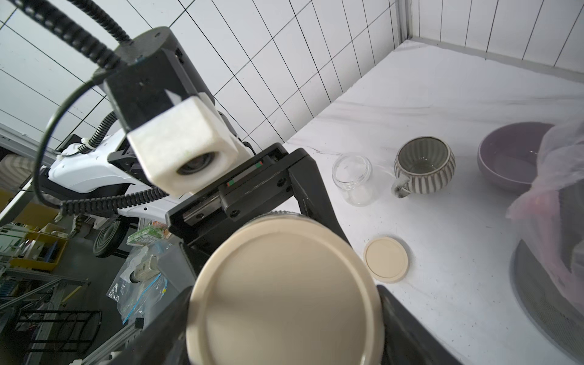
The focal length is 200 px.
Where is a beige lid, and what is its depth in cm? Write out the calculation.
Pixel: (284, 304)
Endpoints: (193, 289), (376, 289)
Size in pixels = 376 − 193 = 183 px
Physical size ≈ 7.4 cm
Depth = focal length × physical size ÷ size in pixels = 200 × 7.4 ÷ 183 = 8.1 cm
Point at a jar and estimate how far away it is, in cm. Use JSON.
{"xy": [351, 168], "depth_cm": 45.0}
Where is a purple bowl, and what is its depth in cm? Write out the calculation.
Pixel: (509, 147)
Endpoints: (499, 186), (520, 122)
Size in pixels = √((520 − 499)² + (186 − 122)²) = 67 px
Physical size ≈ 11.6 cm
Depth = focal length × physical size ÷ size in pixels = 200 × 11.6 ÷ 67 = 34.6 cm
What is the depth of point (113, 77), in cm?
8.0
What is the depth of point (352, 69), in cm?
72.1
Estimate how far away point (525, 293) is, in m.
0.288
